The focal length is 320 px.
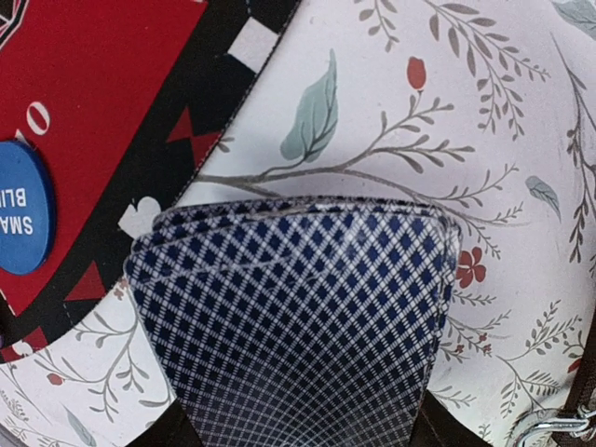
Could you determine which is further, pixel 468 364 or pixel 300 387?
pixel 468 364

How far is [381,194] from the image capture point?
0.086 metres

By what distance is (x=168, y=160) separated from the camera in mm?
81

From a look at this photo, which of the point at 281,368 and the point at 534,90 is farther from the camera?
the point at 534,90

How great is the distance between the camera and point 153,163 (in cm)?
8.1

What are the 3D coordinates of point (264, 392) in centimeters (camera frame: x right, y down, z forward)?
(-0.7, 3.6, 6.1)

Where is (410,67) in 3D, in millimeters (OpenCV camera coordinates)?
(31, -43, 79)

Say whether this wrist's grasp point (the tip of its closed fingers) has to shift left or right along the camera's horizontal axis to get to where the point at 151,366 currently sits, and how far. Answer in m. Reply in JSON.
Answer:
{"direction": "left", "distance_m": 0.055}

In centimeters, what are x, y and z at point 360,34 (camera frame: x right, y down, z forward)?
(1.7, -5.2, 7.7)

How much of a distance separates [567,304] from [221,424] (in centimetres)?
13.6

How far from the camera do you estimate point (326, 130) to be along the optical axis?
82 millimetres

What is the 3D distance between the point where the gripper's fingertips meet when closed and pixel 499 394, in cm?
9.0

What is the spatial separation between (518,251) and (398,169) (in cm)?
5.4

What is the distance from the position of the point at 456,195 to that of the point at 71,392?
0.172 metres

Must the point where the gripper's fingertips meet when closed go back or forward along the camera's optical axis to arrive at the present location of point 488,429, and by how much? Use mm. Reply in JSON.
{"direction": "forward", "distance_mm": 17}

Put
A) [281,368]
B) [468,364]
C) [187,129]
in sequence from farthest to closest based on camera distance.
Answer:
1. [468,364]
2. [187,129]
3. [281,368]

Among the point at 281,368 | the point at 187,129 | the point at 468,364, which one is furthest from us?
the point at 468,364

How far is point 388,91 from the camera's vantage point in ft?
0.263

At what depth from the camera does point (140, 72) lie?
7.5 centimetres

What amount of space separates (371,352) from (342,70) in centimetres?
7.0

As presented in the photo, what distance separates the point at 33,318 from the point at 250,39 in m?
0.128

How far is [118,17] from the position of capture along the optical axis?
0.071 metres

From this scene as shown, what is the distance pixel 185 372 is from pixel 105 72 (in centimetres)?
8.4

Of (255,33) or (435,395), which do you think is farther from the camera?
(435,395)

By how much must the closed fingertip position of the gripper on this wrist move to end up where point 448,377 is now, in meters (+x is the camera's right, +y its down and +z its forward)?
(0.055, 0.007, 0.008)

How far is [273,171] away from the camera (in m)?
0.084

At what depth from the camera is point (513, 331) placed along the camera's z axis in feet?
0.322
